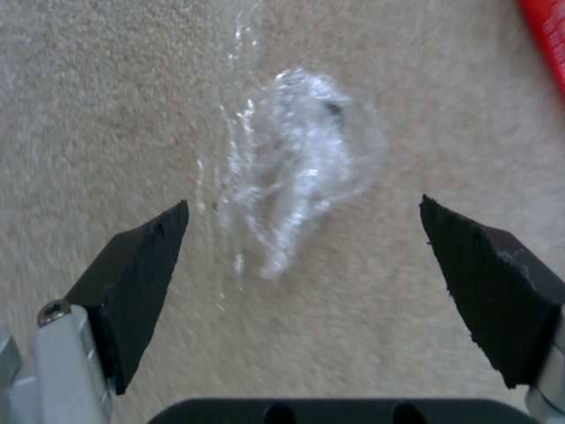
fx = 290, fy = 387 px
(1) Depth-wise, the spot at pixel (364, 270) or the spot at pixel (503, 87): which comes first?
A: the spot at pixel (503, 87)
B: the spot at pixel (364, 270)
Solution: B
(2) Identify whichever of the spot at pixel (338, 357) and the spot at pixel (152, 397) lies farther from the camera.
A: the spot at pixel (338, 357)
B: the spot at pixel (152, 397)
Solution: A
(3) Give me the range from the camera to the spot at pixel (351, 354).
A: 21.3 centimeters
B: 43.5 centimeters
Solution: A
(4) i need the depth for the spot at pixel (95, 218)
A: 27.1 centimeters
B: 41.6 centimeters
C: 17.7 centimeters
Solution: C
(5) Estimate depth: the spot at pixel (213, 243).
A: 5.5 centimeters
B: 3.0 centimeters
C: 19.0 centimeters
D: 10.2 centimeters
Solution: C
